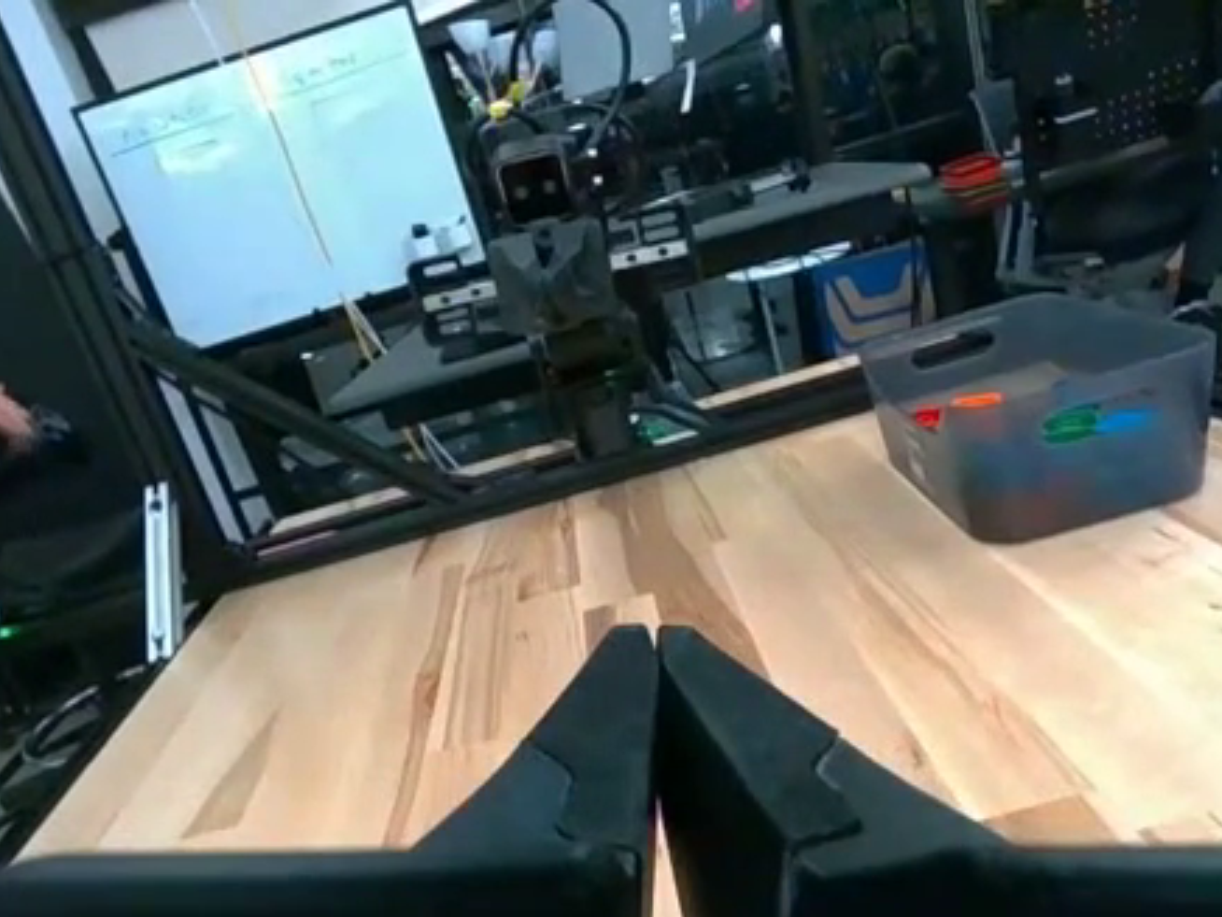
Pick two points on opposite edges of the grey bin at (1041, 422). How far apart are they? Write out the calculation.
True span ≈ 18.7 cm
Edges: (887, 454), (1215, 368)
Span in pixels = √((1215 - 887)² + (454 - 368)²) = 339 px
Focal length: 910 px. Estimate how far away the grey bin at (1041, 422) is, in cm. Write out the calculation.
Depth = focal length · true span / span in pixels = 910 · 18.7 / 339 = 50.2 cm
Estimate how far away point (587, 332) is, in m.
0.71
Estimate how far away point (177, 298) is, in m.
3.04
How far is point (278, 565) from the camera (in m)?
0.79
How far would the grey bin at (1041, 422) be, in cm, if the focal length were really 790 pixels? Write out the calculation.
Depth = focal length · true span / span in pixels = 790 · 18.7 / 339 = 43.6 cm
